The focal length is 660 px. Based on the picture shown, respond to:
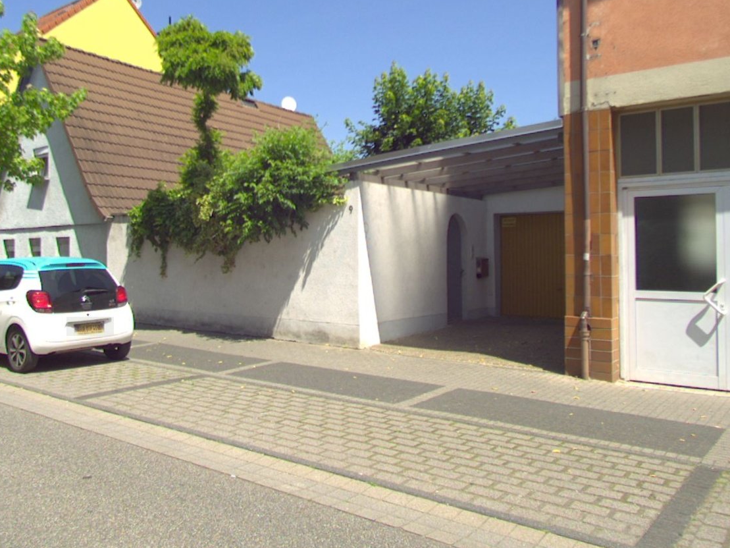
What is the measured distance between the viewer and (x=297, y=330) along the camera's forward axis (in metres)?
11.0

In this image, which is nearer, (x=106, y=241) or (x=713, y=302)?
(x=713, y=302)

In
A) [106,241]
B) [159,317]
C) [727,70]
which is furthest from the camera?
[106,241]

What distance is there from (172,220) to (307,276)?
3201 millimetres

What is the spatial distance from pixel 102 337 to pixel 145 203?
4610 millimetres

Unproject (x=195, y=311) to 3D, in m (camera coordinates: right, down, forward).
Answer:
(-3.28, 0.70, 12.45)

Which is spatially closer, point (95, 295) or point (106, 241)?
point (95, 295)

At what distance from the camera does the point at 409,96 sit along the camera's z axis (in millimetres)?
15450

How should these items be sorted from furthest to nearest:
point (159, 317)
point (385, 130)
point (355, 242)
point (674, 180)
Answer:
point (385, 130) → point (159, 317) → point (355, 242) → point (674, 180)

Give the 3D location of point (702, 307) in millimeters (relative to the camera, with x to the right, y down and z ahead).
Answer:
(3821, 356, 8059)

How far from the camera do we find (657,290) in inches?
327

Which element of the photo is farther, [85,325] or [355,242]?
[355,242]

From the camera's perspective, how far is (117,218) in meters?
13.9

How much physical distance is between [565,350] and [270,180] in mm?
5064

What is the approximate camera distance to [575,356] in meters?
9.49

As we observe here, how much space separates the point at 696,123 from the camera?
8004 mm

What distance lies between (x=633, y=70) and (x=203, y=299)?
8072mm

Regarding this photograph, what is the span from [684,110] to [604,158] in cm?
100

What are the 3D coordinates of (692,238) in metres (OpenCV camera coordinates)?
(3.77, -0.42, 8.15)

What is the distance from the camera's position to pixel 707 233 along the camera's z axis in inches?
317

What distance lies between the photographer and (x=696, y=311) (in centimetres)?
810

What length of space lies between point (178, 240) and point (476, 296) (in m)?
6.07

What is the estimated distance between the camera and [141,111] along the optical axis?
17.2 metres
